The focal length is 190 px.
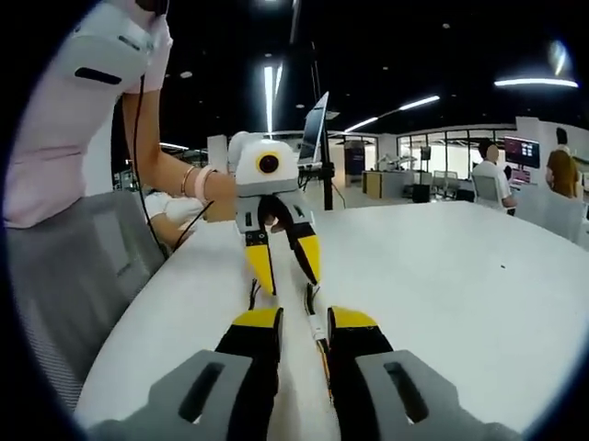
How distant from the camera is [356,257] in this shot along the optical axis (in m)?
0.311

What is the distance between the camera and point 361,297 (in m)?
0.212

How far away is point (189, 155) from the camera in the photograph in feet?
16.449

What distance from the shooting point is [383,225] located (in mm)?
461

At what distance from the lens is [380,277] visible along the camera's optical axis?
24.6 centimetres

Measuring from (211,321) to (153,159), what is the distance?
12.29 inches

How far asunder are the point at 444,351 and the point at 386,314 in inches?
3.13

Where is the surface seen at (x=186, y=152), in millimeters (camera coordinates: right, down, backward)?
(-3470, -2168, -4928)

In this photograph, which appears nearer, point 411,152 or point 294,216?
point 294,216

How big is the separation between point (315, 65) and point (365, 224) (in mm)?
657

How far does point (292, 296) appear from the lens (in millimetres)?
225

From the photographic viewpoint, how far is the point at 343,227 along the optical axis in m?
0.467

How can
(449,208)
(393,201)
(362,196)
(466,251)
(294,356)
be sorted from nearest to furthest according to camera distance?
1. (294,356)
2. (466,251)
3. (449,208)
4. (393,201)
5. (362,196)

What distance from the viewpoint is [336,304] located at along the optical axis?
0.205 meters

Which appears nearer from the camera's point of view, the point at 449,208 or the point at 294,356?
the point at 294,356

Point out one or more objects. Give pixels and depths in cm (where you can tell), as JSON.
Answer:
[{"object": "white connector", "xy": [316, 323], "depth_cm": 17.2}, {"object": "grey chair", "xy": [83, 266]}, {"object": "short black cable", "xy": [253, 294]}]

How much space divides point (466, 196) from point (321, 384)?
427.0cm

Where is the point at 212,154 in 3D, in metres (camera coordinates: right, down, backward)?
(-2.624, -2.065, -5.132)
